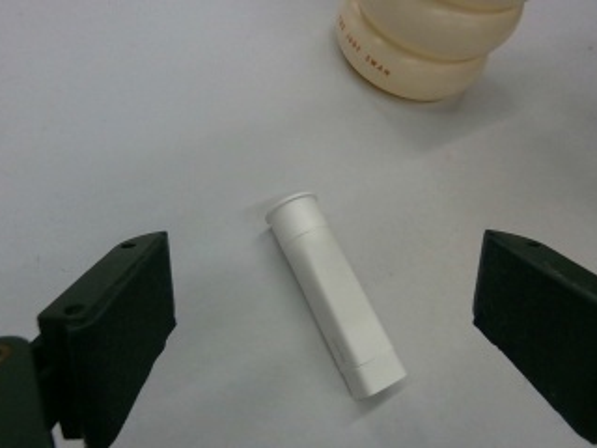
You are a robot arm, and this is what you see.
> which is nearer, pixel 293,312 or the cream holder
pixel 293,312
